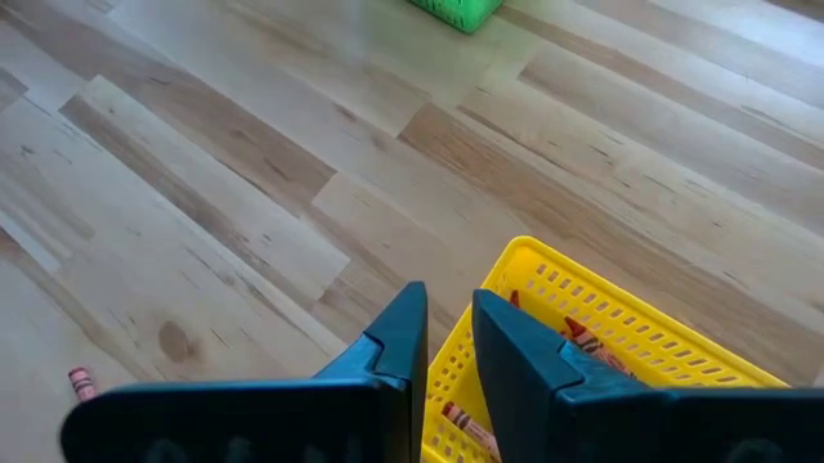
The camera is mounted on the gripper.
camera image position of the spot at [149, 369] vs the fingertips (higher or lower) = lower
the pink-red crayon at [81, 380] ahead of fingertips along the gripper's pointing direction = 11 centimetres
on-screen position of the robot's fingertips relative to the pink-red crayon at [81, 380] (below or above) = above
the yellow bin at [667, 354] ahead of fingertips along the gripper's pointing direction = 8 centimetres
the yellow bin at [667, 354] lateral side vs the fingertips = right
